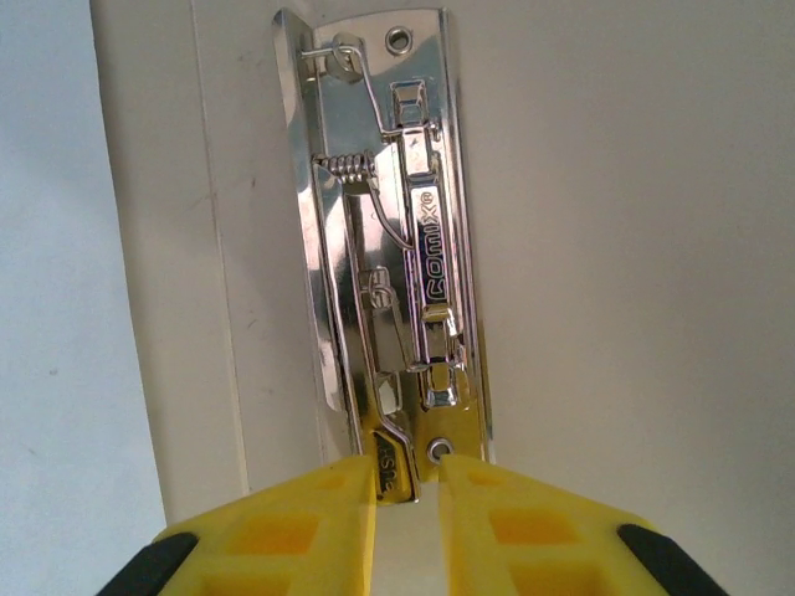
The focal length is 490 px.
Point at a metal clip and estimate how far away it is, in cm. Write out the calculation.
Position in the image: (368, 81)
Endpoints: (306, 260), (469, 241)
Apparent size = √((469 − 306)² + (260 − 241)²) = 164 px
Real size ≈ 3.5 cm
Depth = focal length × real size ÷ apparent size = 490 × 3.5 ÷ 164 = 10.5 cm
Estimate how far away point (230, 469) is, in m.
0.111
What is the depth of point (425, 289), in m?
0.103
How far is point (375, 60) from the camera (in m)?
0.105
